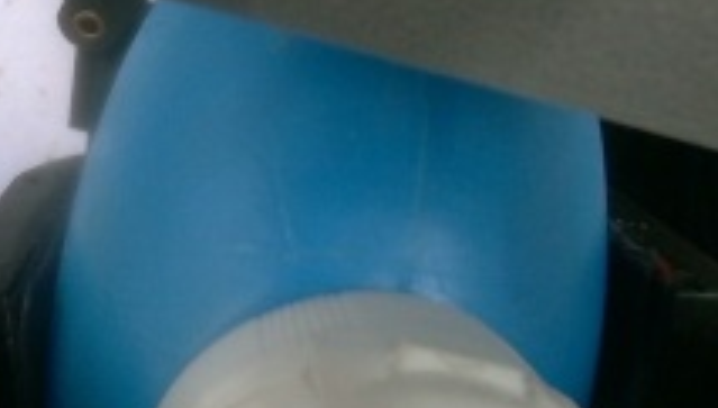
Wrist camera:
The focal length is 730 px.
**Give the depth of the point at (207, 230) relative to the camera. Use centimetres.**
6.6

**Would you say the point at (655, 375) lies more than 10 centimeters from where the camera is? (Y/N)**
N

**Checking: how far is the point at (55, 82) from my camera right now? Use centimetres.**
31.8

